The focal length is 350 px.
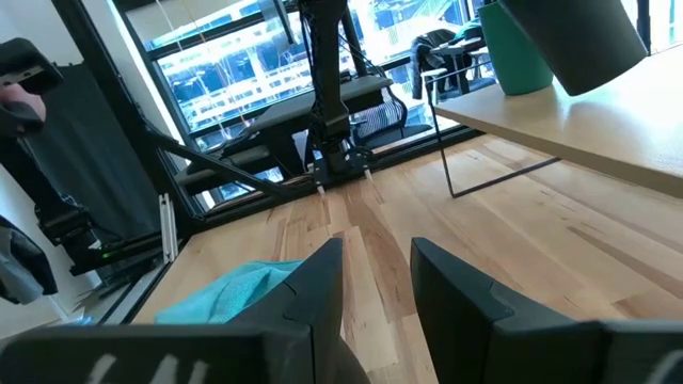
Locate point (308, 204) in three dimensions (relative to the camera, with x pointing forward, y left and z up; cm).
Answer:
(73.0, 8.3, -2.5)

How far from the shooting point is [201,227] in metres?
0.787

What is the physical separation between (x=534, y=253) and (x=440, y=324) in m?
0.345

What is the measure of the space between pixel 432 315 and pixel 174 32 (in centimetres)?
385.2

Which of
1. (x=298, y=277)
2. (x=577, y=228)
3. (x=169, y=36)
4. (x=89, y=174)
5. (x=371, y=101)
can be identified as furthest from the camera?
(x=169, y=36)

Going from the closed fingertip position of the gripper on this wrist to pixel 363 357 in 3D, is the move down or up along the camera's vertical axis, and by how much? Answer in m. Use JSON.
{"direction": "down", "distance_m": 0.134}

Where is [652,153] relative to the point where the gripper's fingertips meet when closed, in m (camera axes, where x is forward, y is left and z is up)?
(0.084, -0.161, 0.041)

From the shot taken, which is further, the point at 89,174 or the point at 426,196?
the point at 89,174

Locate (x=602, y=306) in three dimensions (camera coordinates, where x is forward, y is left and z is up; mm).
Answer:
(287, -213, -96)

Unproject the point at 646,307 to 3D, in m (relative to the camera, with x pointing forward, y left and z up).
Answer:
(0.273, -0.238, -0.092)

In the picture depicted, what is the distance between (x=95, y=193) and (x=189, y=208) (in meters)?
2.580

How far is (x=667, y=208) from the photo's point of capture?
36.9 centimetres

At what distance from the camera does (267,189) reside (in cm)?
78.4

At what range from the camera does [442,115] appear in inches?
18.24

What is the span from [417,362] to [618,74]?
291 mm

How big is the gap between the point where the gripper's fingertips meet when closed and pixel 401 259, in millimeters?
344

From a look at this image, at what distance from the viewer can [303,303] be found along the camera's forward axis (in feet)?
0.209

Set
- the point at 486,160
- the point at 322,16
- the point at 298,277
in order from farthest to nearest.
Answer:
the point at 486,160 → the point at 322,16 → the point at 298,277

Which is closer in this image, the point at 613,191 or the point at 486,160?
the point at 613,191

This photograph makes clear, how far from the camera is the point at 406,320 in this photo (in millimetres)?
344

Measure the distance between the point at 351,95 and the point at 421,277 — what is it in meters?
1.003

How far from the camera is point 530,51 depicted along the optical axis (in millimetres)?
368

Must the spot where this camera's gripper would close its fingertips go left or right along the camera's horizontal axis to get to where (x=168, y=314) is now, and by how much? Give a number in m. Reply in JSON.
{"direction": "left", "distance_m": 0.230}

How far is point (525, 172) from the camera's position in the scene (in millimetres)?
551

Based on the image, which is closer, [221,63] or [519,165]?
[519,165]

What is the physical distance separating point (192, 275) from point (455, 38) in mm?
2695

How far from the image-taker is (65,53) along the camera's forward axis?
288.6 cm
